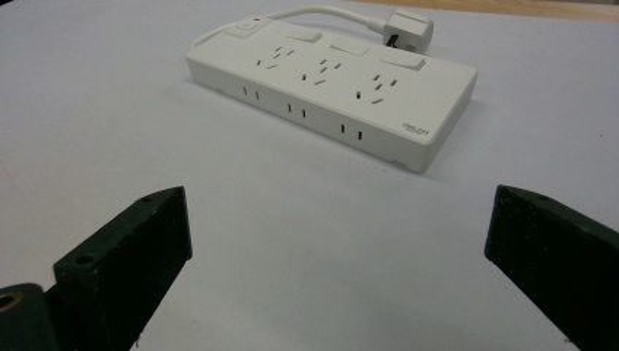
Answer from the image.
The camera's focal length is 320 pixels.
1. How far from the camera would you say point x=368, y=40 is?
It's 30.3 centimetres away.
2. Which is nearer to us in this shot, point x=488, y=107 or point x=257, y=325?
Point x=257, y=325, it seems.
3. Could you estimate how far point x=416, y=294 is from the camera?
14.4 centimetres from the camera.
